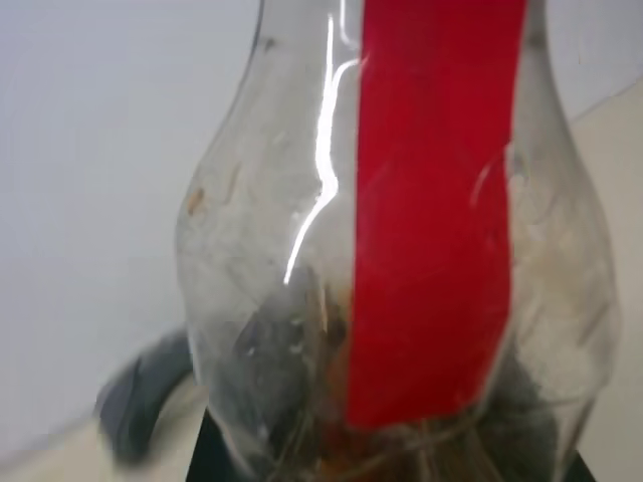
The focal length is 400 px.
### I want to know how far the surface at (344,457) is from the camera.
81 millimeters.

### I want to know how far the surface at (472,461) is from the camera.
87 millimeters.

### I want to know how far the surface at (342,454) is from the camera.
79 millimeters.

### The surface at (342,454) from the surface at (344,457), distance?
3 millimeters.

